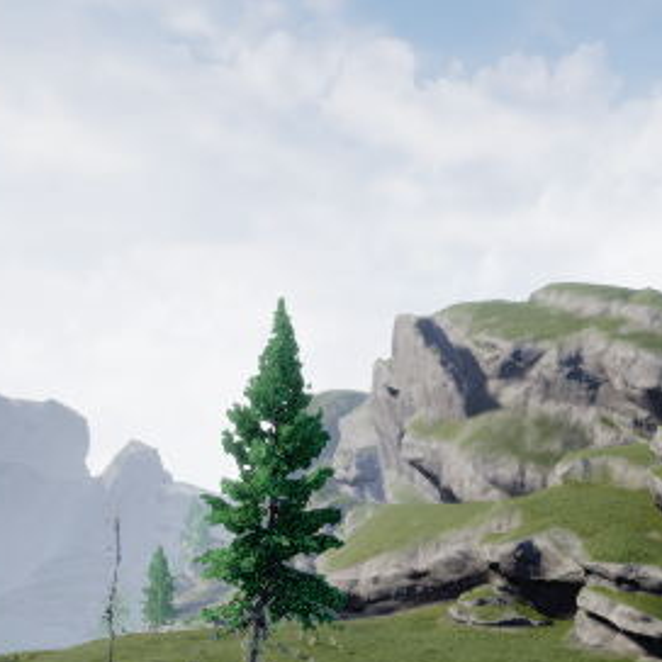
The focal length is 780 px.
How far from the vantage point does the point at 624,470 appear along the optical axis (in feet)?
191

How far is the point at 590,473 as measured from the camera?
5974 centimetres

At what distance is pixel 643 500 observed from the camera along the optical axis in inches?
2106

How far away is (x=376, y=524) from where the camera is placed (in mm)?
65195

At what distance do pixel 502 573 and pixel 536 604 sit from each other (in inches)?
125

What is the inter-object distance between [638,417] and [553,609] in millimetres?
27302

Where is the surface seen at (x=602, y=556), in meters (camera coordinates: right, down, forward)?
(16.07, 13.47, 42.72)

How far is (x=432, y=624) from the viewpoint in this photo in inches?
1893

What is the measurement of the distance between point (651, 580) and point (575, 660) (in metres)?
6.52

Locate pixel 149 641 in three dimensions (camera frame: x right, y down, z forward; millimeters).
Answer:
(-10109, 18201, 45526)

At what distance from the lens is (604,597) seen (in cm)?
4087

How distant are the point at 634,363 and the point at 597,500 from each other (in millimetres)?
19936

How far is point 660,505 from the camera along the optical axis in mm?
48285

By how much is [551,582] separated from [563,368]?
29891 mm

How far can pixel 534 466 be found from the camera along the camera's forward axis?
68878mm

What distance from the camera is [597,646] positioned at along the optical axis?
4088 centimetres

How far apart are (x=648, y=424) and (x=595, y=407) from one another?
17.8 feet

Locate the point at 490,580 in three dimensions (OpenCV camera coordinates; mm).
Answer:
(11522, 18155, 53042)
